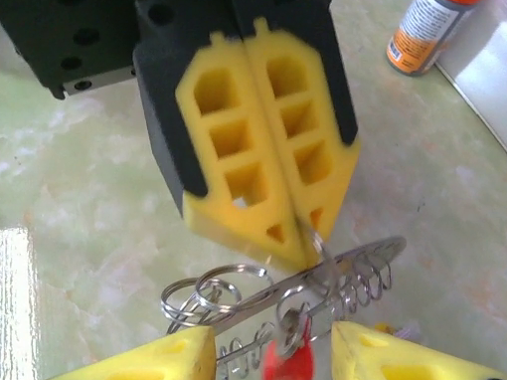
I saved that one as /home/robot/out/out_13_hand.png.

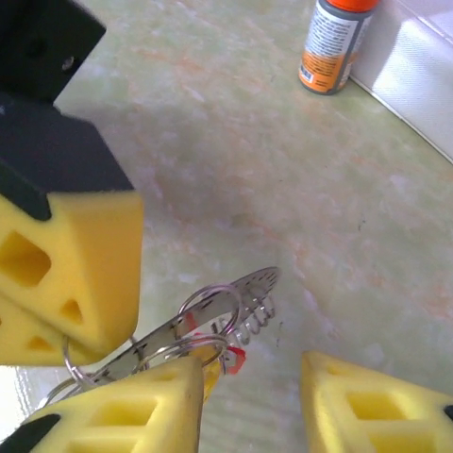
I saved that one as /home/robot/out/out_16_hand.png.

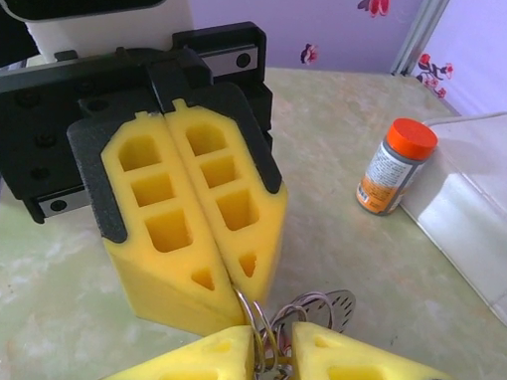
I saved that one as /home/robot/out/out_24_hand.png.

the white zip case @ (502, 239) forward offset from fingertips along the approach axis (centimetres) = 25
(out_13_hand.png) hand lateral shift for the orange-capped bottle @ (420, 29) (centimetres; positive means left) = -15
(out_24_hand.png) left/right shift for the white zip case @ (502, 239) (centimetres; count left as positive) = -23
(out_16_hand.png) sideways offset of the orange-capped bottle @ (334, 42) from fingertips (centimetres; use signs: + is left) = -8
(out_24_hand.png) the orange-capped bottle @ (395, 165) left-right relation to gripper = right
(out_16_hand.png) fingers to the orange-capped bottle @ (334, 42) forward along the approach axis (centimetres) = 31
